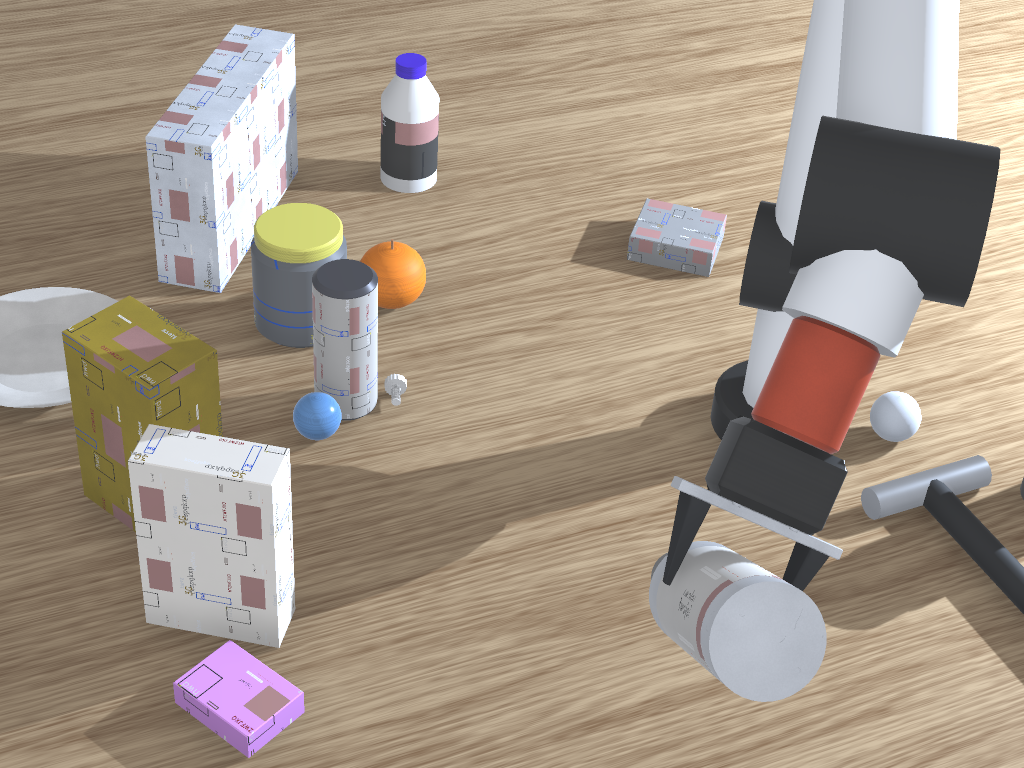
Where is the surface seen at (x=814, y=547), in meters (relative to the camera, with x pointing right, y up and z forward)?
(0.159, -0.086, 0.888)

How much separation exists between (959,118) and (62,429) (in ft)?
3.465

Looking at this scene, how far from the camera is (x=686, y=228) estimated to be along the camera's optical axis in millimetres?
1636

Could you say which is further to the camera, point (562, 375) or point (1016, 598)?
point (562, 375)

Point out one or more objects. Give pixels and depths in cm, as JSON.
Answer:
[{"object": "jar", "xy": [291, 268], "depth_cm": 144.3}, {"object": "ball", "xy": [895, 416], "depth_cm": 141.7}]

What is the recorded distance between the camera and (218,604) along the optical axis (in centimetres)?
120.8

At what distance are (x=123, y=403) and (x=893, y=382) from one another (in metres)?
0.684

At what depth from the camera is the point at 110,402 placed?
1.237 meters

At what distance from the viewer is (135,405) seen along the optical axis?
121.4cm

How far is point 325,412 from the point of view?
1.381 meters

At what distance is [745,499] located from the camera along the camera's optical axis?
2.870 feet

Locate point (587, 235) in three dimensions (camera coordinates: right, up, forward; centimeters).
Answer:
(7.4, 14.6, 166.7)

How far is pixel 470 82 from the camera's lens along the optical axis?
1895 mm

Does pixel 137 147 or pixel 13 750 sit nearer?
pixel 13 750

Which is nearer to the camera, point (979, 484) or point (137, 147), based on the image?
point (979, 484)

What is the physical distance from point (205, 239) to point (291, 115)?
0.208m

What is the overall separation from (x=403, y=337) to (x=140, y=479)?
16.52 inches

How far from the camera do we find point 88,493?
1.331 meters
